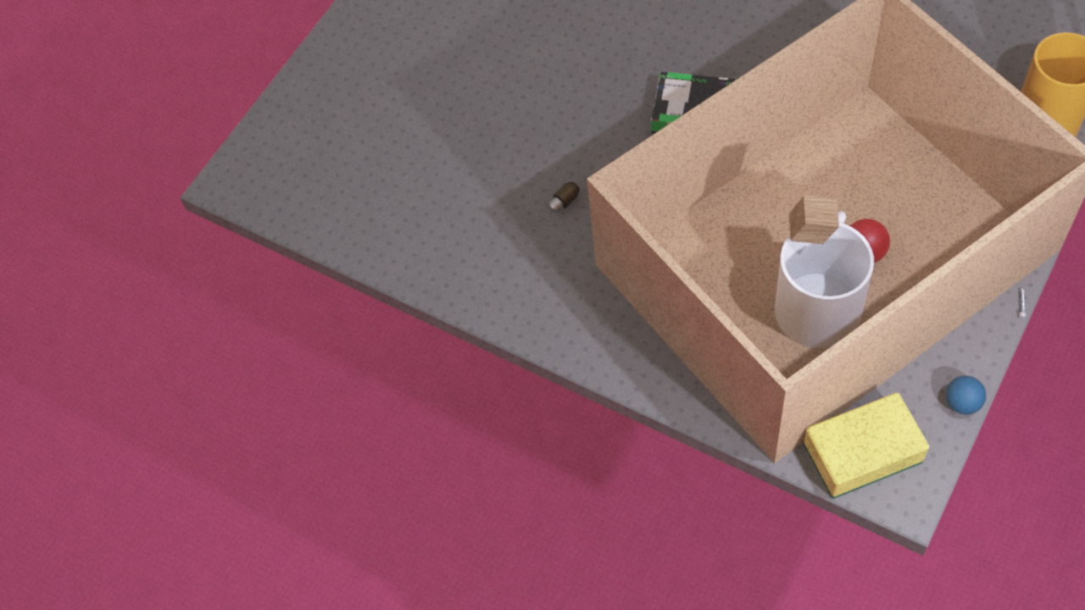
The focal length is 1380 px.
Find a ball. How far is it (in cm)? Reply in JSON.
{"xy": [965, 395], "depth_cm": 137.3}
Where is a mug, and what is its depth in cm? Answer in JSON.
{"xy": [825, 278], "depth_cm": 148.6}
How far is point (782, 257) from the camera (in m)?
1.39
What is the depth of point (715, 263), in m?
1.51
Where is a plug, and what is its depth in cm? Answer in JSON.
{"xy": [564, 196], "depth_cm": 155.1}
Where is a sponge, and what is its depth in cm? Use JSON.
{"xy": [865, 445], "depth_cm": 135.3}
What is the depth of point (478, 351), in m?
2.52
